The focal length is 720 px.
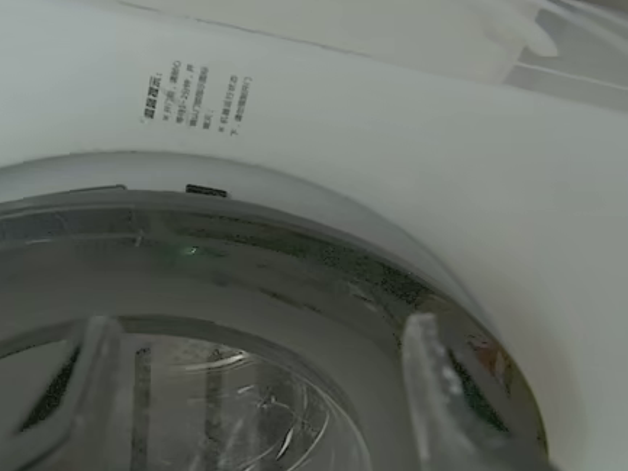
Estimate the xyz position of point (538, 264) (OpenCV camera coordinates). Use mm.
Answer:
(128, 17, 421)

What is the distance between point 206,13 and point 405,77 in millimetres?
98

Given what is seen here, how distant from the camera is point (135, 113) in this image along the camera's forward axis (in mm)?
339

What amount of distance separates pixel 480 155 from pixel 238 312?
0.148 meters

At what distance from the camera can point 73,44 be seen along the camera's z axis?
12.58 inches

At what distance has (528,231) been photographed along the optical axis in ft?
1.341

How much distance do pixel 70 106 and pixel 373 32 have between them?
0.531 ft

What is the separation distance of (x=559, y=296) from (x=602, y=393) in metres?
0.097

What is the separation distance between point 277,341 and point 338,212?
75 mm

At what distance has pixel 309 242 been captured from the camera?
0.326 m

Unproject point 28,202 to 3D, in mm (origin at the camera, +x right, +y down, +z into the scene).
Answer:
(-125, -15, 306)

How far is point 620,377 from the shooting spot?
0.481m

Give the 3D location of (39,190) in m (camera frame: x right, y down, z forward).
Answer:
(-0.123, -0.021, 0.314)

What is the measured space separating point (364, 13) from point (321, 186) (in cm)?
11.8

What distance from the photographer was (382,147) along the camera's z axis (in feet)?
1.209

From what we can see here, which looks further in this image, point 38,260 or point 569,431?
point 569,431

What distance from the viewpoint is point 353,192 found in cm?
37.7

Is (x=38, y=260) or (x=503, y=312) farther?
(x=503, y=312)

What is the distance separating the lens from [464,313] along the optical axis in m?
0.356

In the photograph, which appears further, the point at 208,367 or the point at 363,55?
the point at 208,367

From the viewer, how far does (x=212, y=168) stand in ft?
1.132
